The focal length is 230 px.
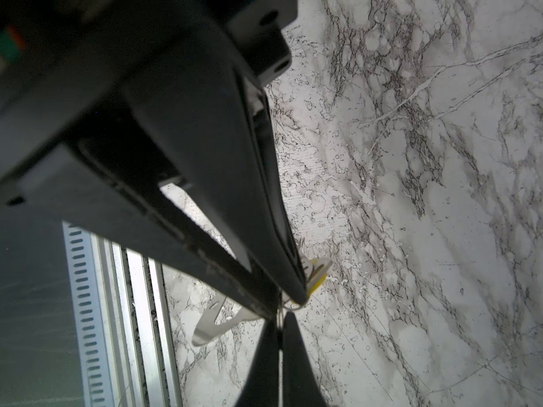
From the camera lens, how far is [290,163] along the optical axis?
1.100 ft

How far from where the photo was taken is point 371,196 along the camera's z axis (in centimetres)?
32.6

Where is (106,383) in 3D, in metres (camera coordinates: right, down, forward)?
(-0.235, 0.241, 0.348)

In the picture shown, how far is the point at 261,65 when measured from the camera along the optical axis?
0.082 metres

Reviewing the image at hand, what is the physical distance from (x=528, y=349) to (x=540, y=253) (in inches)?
4.97

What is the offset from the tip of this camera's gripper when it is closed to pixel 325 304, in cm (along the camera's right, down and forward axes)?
(7.5, 8.9, 23.3)

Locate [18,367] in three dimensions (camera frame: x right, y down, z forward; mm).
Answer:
(-364, 222, 357)

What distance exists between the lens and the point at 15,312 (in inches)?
14.10

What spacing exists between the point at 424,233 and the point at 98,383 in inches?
20.11

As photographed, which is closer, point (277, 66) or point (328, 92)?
point (277, 66)

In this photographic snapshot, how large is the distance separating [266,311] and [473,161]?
0.391 m

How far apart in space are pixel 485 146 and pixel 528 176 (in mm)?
73

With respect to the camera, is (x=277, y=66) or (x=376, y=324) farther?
(x=376, y=324)

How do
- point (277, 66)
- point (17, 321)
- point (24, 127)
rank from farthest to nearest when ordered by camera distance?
point (17, 321), point (277, 66), point (24, 127)

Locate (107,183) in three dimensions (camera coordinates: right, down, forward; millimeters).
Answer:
(-36, -4, 52)

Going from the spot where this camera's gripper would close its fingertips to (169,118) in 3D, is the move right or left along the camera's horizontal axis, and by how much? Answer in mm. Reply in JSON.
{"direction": "left", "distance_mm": 25}

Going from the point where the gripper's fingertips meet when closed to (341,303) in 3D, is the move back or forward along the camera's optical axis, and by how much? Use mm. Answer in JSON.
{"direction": "forward", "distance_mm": 231}

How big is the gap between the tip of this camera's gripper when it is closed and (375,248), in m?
0.273

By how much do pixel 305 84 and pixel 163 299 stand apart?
0.367 metres

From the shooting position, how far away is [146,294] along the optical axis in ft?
1.134

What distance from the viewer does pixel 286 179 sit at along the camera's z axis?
0.335 metres

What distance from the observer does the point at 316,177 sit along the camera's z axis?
1.090 feet

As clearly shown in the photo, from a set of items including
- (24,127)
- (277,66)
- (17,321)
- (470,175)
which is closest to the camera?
(24,127)

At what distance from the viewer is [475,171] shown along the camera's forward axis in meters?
0.317

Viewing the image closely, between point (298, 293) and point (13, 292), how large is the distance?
483mm

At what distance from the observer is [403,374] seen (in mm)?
320
